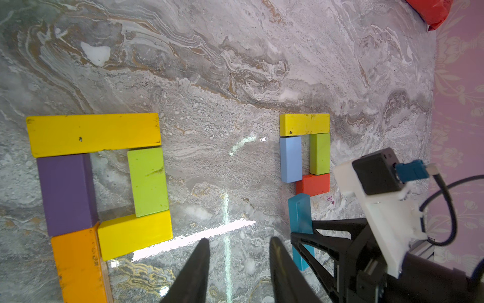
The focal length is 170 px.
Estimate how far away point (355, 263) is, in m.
0.150
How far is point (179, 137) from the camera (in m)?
0.188
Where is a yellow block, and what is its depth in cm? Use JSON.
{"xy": [59, 135], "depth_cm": 13.4}
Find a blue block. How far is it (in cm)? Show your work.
Location: (291, 143)
Edge pixels: (290, 137), (292, 181)
Size in the image = √((292 - 290)² + (181 - 137)²) = 44 px
Physical size ≈ 6.0 cm
Distance = focal length × physical size / size in the image = 170 × 6.0 / 44 = 23.2 cm
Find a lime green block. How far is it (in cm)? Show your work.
Location: (145, 160)
Edge pixels: (144, 149), (152, 213)
Size in the image = √((152 - 144)² + (213 - 149)²) = 64 px
Physical size ≈ 6.0 cm
Distance = focal length × physical size / size in the image = 170 × 6.0 / 64 = 15.9 cm
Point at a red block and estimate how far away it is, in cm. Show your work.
Location: (313, 185)
Edge pixels: (312, 174), (313, 195)
Size in the image = √((313 - 312)² + (195 - 174)²) = 21 px
Physical size ≈ 3.2 cm
Distance = focal length × physical size / size in the image = 170 × 3.2 / 21 = 25.9 cm
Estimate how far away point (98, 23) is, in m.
0.152
